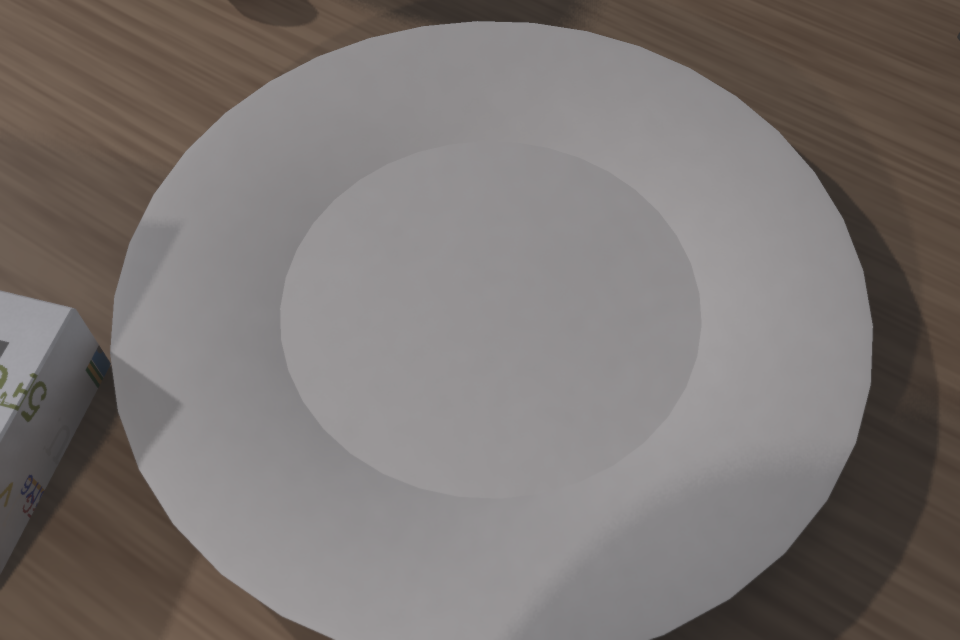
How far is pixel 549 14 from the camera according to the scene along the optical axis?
1.349ft

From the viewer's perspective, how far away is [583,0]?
16.35 inches

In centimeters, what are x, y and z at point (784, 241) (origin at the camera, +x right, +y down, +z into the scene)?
(10.0, -2.6, 33.8)

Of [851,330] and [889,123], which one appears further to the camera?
[889,123]

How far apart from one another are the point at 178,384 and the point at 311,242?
68 millimetres

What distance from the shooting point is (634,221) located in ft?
1.155

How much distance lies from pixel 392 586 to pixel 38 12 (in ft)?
0.931

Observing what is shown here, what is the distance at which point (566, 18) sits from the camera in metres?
0.410

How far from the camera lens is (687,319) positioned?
13.05 inches

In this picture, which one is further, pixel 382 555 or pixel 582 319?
pixel 582 319

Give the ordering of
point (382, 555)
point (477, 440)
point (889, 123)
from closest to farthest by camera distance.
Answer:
point (382, 555), point (477, 440), point (889, 123)

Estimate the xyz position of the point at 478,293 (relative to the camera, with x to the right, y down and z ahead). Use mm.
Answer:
(0, -9, 337)

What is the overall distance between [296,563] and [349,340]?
77 millimetres

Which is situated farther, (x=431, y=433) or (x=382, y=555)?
(x=431, y=433)

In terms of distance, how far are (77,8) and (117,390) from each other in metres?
0.190

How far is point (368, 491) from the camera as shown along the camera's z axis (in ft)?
0.980

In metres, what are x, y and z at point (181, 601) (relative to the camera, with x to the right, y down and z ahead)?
(-0.084, 0.079, 0.289)

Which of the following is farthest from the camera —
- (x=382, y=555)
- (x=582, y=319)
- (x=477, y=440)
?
(x=582, y=319)

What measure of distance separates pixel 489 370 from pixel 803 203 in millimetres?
120

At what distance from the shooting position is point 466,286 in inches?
13.34

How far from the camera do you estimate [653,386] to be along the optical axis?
0.319 metres

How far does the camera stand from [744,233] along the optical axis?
1.120 feet

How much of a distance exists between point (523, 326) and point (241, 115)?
0.129 m
